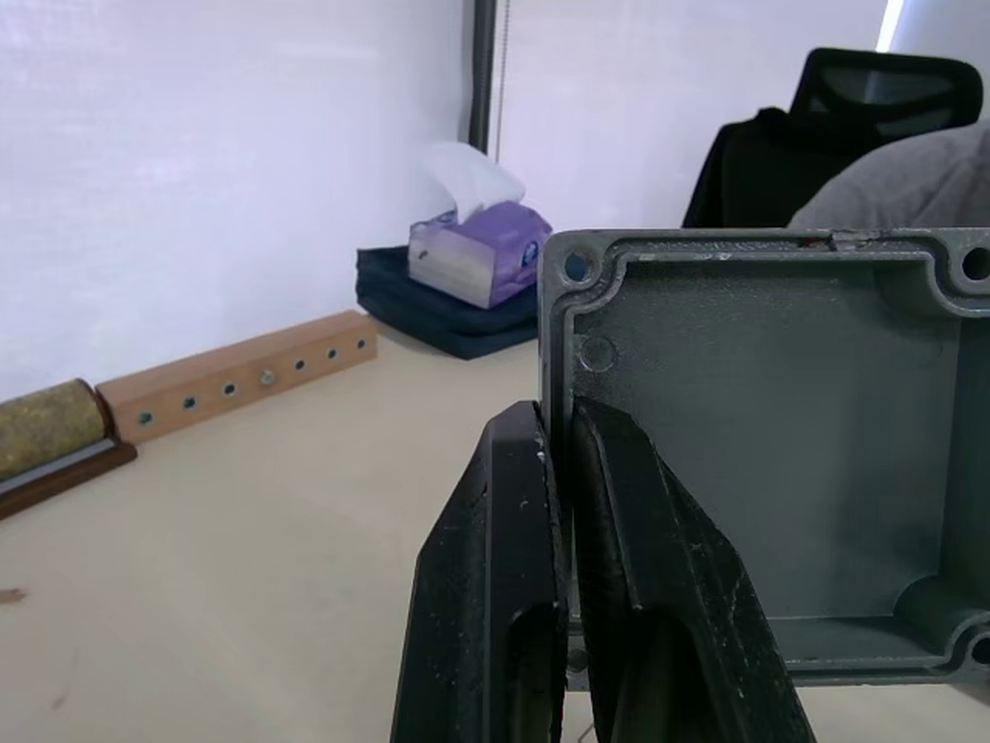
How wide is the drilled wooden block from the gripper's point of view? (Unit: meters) approx. 0.044 meters
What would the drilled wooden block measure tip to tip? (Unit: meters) approx. 0.201 meters
